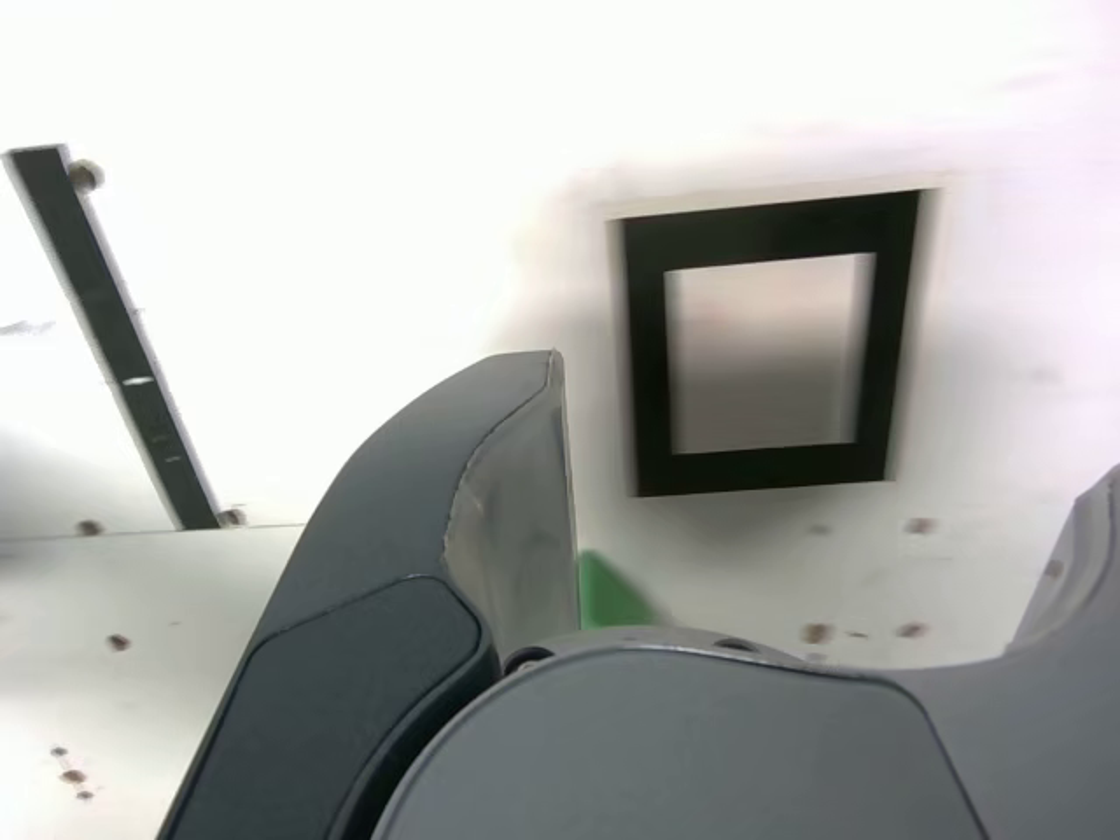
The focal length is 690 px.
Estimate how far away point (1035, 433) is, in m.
0.245
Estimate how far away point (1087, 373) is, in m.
0.234
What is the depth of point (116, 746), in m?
0.355
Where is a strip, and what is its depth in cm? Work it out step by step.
Position in the image: (114, 343)
Edges: (31, 147), (196, 530)
Size in the image = √((196 − 31)² + (530 − 147)²) = 417 px
Actual size ≈ 14.9 cm
Depth = focal length × actual size ÷ size in the image = 690 × 14.9 ÷ 417 = 24.7 cm
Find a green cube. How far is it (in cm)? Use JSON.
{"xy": [611, 592], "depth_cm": 28.4}
